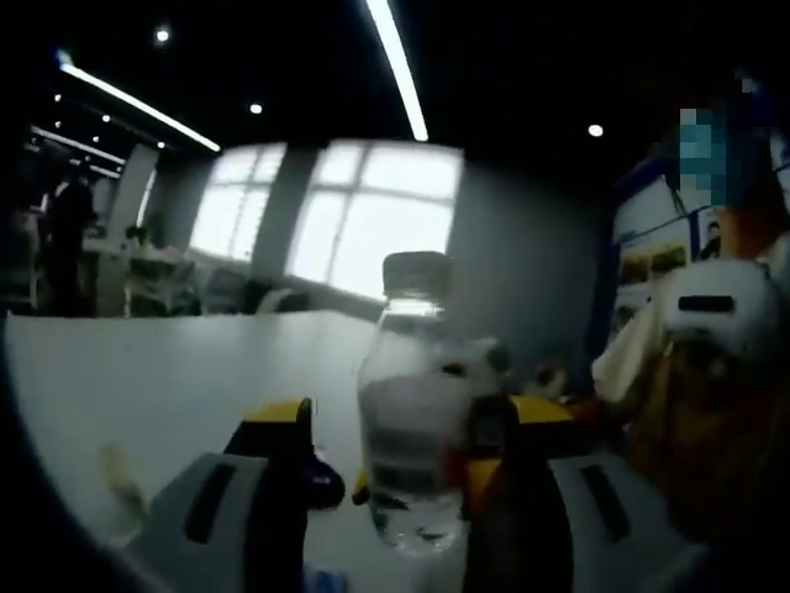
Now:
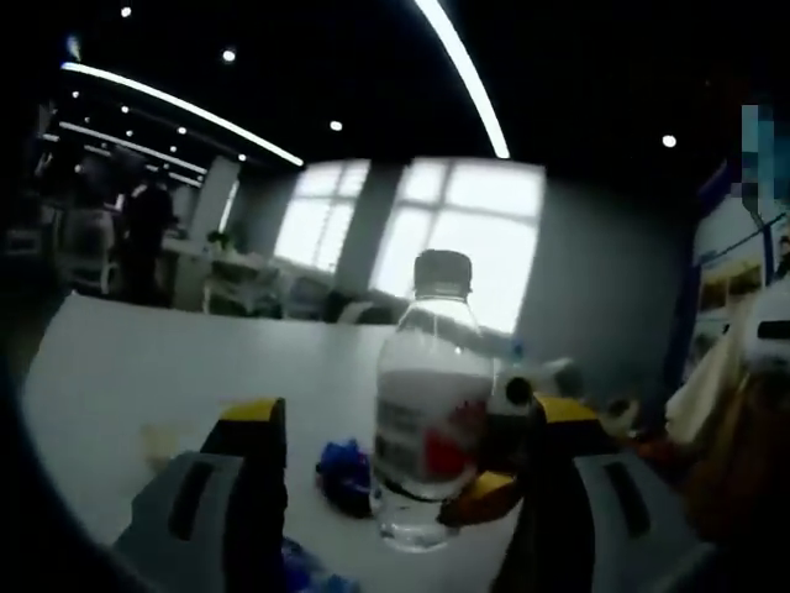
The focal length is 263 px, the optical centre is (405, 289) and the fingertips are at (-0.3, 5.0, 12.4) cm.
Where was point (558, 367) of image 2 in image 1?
[487, 347]
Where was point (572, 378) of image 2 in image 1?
[502, 356]
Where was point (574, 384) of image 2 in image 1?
[505, 362]
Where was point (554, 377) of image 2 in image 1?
[486, 357]
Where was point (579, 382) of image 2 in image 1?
[508, 359]
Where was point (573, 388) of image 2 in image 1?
[506, 362]
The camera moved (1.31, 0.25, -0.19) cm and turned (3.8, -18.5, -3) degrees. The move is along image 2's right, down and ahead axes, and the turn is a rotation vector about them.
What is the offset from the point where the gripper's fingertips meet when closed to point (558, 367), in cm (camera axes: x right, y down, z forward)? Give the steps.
Same point in image 1: (487, 347)
Lens distortion: too large to triangulate
Depth ≈ 19.8 cm
Right of the camera ≈ 13.6 cm
Down from the camera ≈ 7.0 cm
From the fingertips = (right, down, depth) − fingertips = (13.6, 7.0, 19.8) − (-0.3, 5.0, 12.4) = (13.9, 2.0, 7.4) cm
Would closing now pinch that exact spot? no
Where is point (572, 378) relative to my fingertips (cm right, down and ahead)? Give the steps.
Same point in image 1: (502, 356)
Lens distortion: too large to triangulate
Depth ≈ 18.9 cm
Right of the camera ≈ 14.8 cm
Down from the camera ≈ 7.9 cm
From the fingertips = (right, down, depth) − fingertips = (14.8, 7.9, 18.9) − (-0.3, 5.0, 12.4) = (15.1, 2.9, 6.5) cm
Would closing now pinch that exact spot? no
